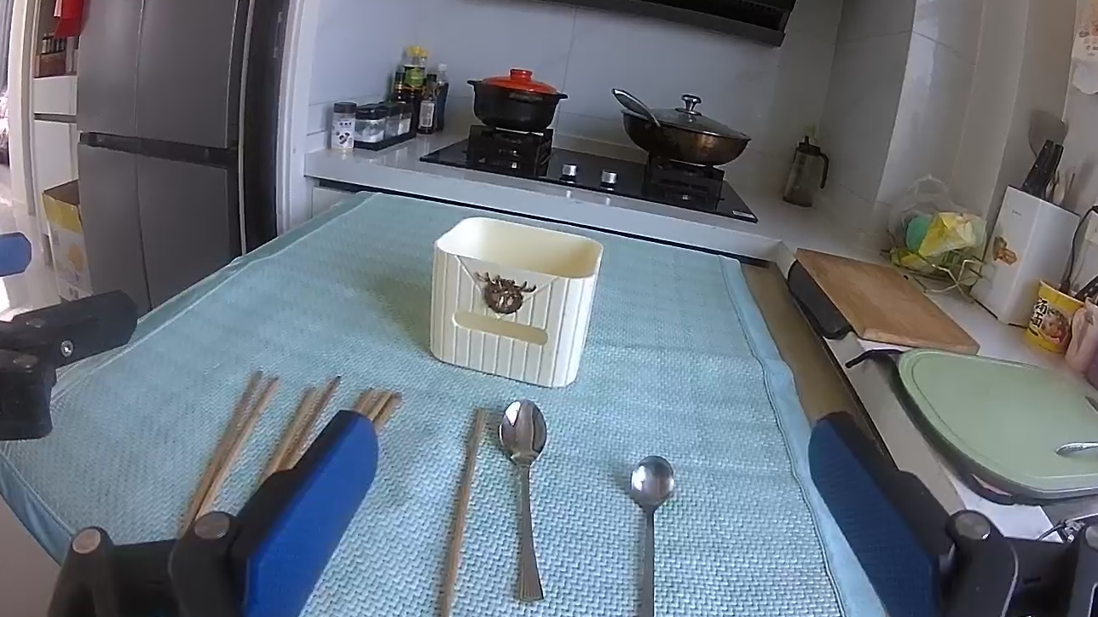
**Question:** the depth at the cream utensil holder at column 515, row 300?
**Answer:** approx. 49.0 cm

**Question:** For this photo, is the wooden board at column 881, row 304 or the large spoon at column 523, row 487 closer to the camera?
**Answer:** the large spoon

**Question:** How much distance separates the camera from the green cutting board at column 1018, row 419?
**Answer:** approx. 42.6 cm

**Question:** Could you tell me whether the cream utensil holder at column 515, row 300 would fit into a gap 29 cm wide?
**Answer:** yes

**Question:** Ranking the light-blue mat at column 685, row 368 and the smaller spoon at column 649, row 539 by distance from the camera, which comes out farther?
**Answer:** the light-blue mat

